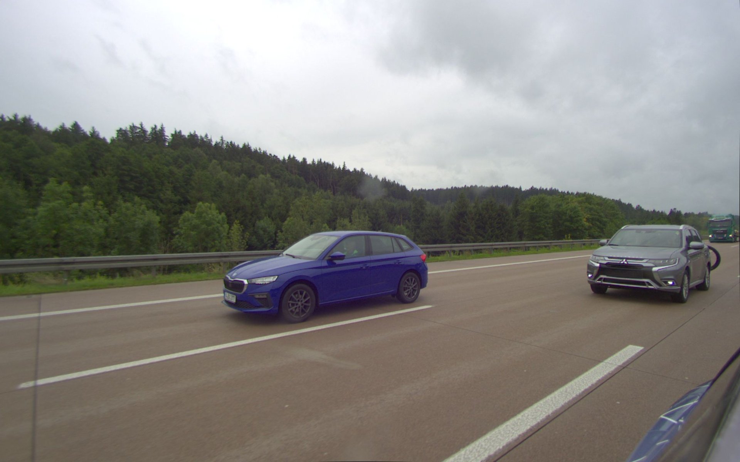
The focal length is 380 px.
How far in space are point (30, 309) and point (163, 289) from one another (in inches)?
104

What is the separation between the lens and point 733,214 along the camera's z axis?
51.4 meters

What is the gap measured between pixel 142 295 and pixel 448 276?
8.35 meters

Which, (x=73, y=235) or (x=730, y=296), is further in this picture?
(x=73, y=235)

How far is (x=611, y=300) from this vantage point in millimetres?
8043

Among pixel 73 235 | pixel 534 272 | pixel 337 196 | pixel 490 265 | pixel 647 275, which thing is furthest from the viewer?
pixel 337 196

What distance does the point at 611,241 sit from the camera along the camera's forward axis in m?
10.0

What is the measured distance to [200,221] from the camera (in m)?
35.8

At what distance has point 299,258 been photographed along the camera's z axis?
22.8 feet

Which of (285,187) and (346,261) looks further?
(285,187)

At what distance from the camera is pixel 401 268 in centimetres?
771

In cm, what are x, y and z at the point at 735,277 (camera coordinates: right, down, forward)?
(1161, 154, 1200)

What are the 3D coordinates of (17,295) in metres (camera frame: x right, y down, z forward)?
(-7.93, 1.51, 8.74)

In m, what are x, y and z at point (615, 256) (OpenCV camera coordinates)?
(5.60, 0.65, 8.56)

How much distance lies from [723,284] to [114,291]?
15704mm

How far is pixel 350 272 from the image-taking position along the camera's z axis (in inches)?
271

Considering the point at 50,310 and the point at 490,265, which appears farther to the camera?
the point at 490,265

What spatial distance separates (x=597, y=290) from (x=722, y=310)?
7.75ft

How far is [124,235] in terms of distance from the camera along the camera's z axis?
32288mm

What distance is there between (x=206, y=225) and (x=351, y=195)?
37603 millimetres

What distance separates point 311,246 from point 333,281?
68.4 inches

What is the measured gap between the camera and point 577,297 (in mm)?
8386

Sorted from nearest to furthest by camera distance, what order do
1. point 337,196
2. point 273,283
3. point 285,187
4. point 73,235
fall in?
point 273,283
point 73,235
point 285,187
point 337,196
